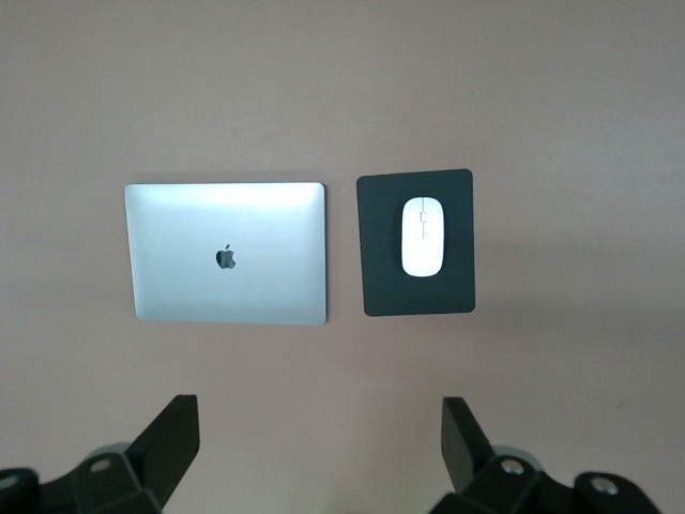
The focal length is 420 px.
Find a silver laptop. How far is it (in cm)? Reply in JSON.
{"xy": [225, 252], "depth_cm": 62.6}
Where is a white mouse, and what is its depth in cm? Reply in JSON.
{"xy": [422, 213], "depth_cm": 58.1}
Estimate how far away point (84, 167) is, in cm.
63.3
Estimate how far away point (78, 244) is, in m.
0.65
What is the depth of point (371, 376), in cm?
64.8
